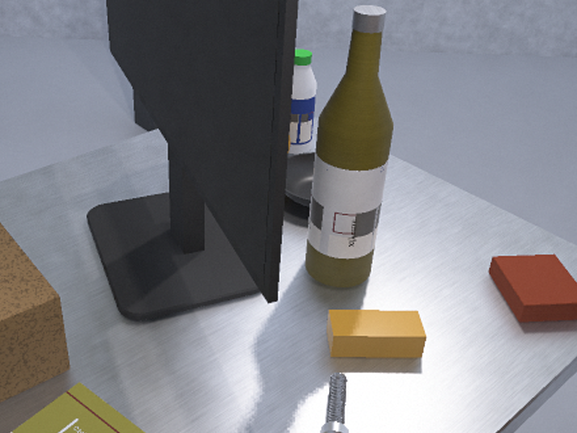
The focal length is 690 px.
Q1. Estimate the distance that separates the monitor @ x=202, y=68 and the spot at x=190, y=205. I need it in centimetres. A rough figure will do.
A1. 22 centimeters

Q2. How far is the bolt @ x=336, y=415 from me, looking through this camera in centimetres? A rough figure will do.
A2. 61 centimeters

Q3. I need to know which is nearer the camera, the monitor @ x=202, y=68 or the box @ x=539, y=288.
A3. the monitor

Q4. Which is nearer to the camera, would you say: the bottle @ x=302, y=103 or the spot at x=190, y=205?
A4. the spot at x=190, y=205

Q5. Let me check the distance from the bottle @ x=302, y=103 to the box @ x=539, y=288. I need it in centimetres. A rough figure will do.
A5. 41 centimeters

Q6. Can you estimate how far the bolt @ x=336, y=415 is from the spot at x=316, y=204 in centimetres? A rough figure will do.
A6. 23 centimeters

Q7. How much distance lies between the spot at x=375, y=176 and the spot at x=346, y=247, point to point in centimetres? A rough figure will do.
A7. 9 centimeters

